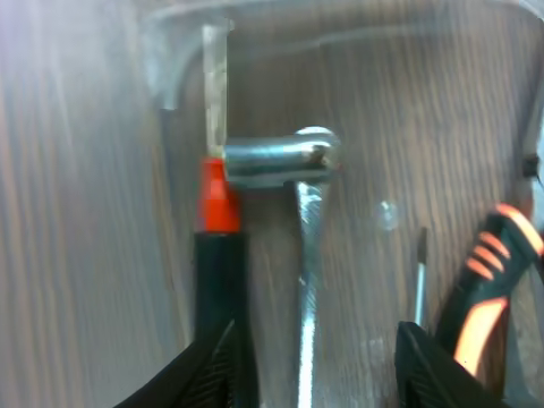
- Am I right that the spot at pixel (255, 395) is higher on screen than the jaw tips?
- No.
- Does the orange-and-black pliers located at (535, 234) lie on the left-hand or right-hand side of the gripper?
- Right.
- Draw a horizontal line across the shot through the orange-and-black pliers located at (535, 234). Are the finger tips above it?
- No.
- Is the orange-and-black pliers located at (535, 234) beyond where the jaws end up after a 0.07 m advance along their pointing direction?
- No.
